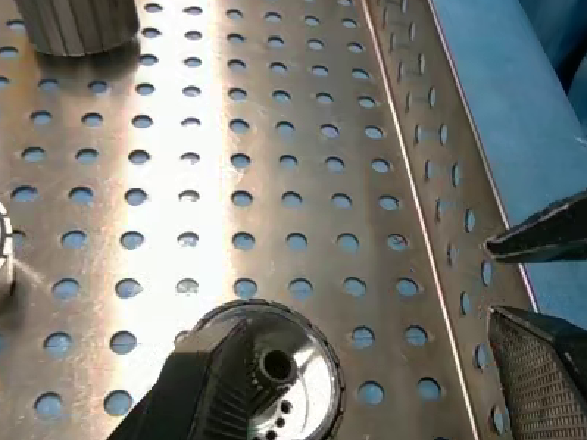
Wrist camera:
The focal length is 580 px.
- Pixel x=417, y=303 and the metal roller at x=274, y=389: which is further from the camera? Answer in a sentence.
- I think pixel x=417, y=303.
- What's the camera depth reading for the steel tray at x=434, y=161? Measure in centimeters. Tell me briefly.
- 17.2 cm from the camera.
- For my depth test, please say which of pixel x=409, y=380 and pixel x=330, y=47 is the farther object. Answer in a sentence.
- Pixel x=330, y=47, it's more distant.
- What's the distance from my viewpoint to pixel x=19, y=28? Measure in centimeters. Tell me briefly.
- Depth: 20.5 cm.
